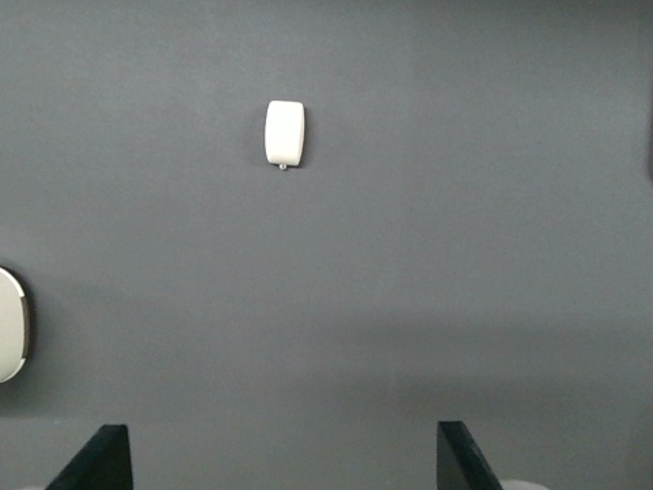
Q1. Less than 100 centimeters from the camera: is that where the spot at column 557, row 440 is?
A. Yes B. No
A1. A. Yes

Q2. Any idea how far the spot at column 393, row 283 is from the spot at column 623, row 371?
A. 87 centimeters B. 49 centimeters C. 28 centimeters
A2. C. 28 centimeters

Q3. what is distance between the spot at column 498, row 151 and the spot at column 110, row 45
A. 42 centimeters B. 78 centimeters
A3. A. 42 centimeters

Q4. Looking at this photo, what's the depth of the spot at column 393, row 283?
A. 57 centimeters B. 12 centimeters C. 27 centimeters
A4. A. 57 centimeters

Q5. How far is the spot at column 498, row 151 from me, looking through this camera?
A. 32 centimeters B. 55 centimeters C. 18 centimeters
A5. B. 55 centimeters

